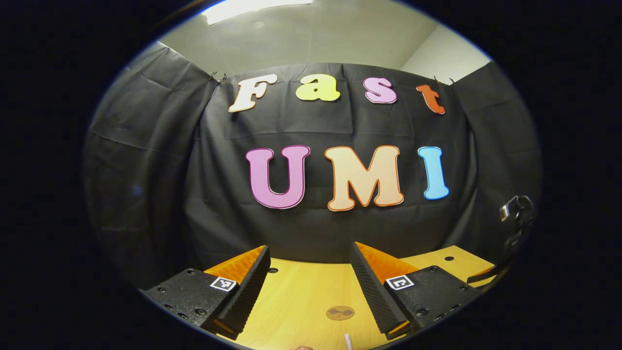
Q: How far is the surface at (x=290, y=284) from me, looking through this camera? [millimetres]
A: 525 mm.
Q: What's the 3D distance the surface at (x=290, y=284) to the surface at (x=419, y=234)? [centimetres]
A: 72.7 cm.
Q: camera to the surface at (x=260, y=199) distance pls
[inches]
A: 29.3 in.
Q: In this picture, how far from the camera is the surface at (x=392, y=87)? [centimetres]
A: 77.8 cm.
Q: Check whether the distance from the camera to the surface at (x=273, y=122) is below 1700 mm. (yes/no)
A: Yes.
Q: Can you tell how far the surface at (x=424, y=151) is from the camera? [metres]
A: 0.656 m.
